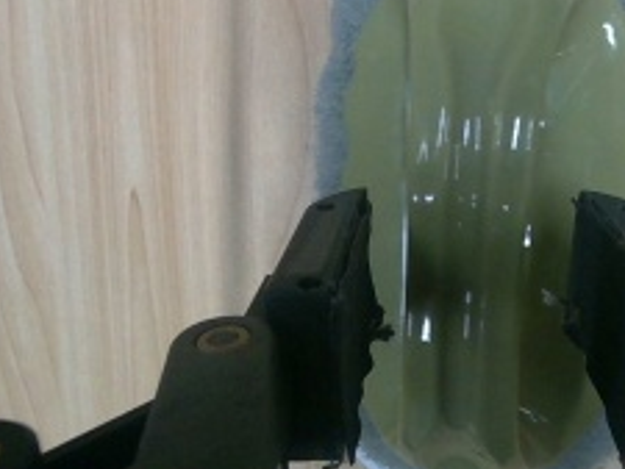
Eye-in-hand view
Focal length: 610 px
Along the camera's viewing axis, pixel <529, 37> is 9.4 cm out.
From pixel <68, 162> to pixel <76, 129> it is 1.4 cm.
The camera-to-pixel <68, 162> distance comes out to 24.3 cm.
